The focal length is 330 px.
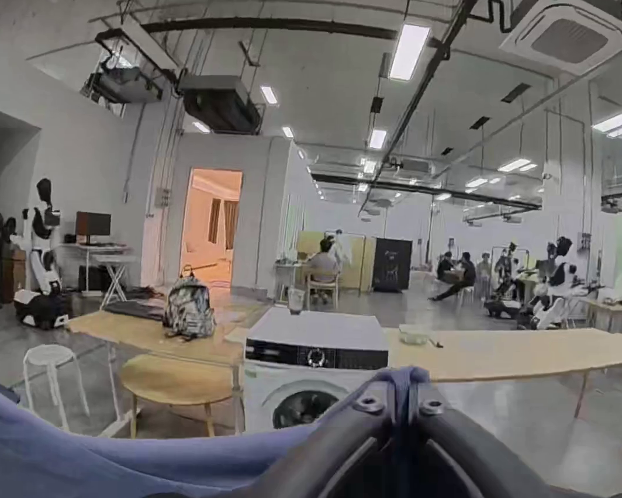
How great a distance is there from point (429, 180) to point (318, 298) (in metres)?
3.92

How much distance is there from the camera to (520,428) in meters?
1.91

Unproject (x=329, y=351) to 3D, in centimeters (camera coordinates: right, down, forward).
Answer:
(6.3, 40.1, 127.1)

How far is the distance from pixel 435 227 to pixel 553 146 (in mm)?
3265

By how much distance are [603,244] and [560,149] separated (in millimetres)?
2139

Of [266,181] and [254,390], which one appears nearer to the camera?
[254,390]

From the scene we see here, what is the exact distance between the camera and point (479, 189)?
7.01 metres

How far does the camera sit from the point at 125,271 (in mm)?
5431

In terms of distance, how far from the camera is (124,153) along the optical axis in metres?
5.69

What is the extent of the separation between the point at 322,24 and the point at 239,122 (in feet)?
9.45

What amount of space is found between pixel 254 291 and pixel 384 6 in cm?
519.3

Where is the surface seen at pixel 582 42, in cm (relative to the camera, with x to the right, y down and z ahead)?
(227.8, -190.2, 185.8)

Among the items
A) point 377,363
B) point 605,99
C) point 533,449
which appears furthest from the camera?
point 605,99

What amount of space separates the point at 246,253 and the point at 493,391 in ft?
16.01

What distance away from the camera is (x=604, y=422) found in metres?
1.64

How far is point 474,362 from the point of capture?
137.8 cm

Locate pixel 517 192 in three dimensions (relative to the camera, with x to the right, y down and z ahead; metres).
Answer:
(4.843, -1.368, 6.755)

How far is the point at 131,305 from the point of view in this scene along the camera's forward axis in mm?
1905

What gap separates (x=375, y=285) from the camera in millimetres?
7424

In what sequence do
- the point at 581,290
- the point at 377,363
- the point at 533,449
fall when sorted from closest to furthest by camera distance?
1. the point at 377,363
2. the point at 533,449
3. the point at 581,290

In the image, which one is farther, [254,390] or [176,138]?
[176,138]

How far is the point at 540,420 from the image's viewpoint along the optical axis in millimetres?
1951
